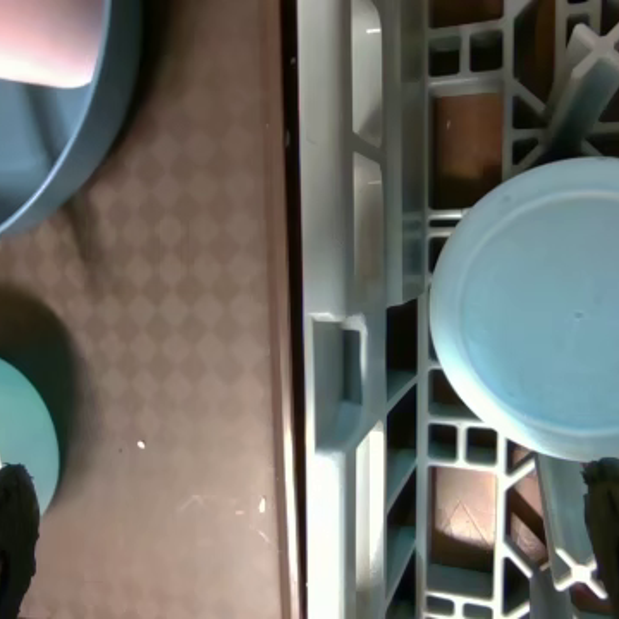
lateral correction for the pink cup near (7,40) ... Left
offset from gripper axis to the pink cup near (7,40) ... Left: 9.9 cm, up: 7.5 cm
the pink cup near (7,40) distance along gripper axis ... 13.4 cm
